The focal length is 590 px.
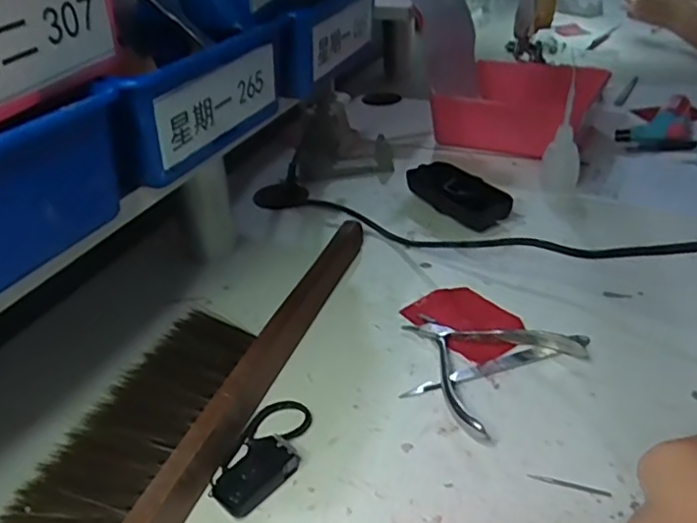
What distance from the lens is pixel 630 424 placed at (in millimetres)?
351

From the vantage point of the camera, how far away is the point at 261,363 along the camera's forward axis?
0.384 meters

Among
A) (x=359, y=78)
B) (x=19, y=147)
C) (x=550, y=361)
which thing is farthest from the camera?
(x=359, y=78)

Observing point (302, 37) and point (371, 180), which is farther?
point (371, 180)

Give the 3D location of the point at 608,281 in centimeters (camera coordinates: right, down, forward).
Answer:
(20.1, 1.6, 45.8)

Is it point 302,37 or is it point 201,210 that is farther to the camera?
point 201,210

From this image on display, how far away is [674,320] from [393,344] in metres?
0.200

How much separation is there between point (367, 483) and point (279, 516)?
5.0 cm

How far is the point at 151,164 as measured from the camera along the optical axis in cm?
31.9

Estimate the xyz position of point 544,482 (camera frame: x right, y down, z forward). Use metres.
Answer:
(0.105, 0.118, 0.318)

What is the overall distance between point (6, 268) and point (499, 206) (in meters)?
0.402

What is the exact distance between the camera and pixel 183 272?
0.504 metres

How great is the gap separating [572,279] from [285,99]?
26.7 centimetres

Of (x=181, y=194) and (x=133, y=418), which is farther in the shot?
(x=181, y=194)

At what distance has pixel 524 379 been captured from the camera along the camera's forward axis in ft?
1.261

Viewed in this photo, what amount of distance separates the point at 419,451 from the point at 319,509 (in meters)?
0.067

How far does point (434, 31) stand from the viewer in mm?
700

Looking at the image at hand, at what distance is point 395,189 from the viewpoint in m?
0.636

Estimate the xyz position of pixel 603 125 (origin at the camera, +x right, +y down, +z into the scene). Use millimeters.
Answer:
(325, -174, 756)

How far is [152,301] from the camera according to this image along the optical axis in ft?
1.591

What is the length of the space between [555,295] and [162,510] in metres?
0.316

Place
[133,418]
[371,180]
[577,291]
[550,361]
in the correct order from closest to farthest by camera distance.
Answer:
[133,418] < [550,361] < [577,291] < [371,180]

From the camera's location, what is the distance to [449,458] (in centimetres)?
33.6
